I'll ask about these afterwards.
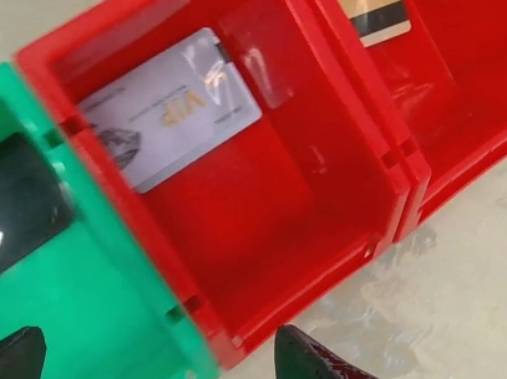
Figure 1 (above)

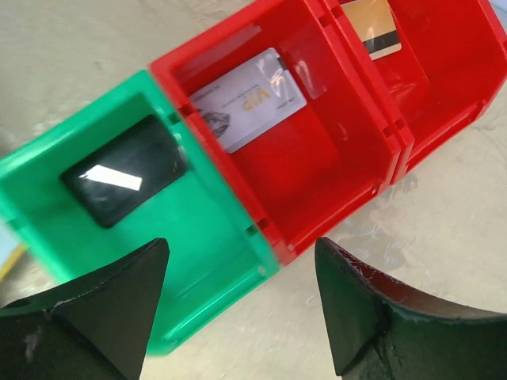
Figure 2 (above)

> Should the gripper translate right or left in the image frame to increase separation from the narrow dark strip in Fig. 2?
Left
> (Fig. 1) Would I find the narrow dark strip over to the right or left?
Right
